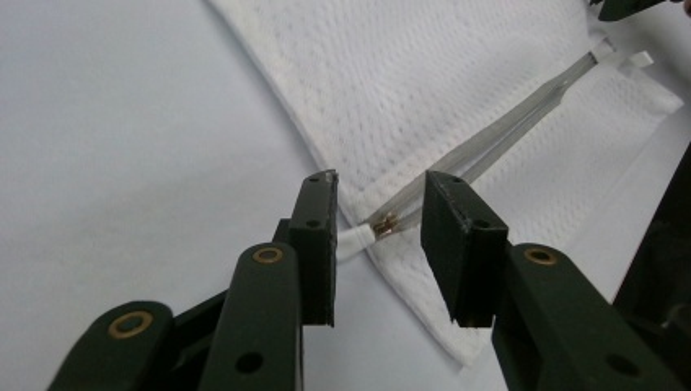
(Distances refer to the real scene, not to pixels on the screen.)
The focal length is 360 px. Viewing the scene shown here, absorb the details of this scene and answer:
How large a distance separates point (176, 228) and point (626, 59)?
351 mm

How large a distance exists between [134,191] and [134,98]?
0.03 m

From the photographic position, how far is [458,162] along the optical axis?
0.18 metres

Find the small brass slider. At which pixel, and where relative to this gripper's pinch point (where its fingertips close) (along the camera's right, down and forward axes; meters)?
(387, 224), offset (0.008, 0.010, 0.042)

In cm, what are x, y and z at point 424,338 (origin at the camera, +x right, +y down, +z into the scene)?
(3.4, 6.1, 15.1)

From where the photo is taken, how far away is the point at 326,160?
0.489 feet

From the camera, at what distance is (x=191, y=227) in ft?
0.40

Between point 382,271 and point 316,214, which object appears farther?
point 382,271

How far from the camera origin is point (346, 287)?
0.14 meters

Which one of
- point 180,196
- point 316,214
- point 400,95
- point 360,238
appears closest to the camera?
point 316,214

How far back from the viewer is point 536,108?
0.726 ft

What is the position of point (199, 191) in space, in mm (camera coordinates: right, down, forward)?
(-52, -2, 125)

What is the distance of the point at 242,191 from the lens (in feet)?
0.43

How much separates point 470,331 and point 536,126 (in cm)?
13.3

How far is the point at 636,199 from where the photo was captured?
0.25m

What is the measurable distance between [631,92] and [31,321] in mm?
378

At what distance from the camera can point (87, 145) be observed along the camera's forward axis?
113mm

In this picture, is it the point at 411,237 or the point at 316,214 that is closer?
the point at 316,214
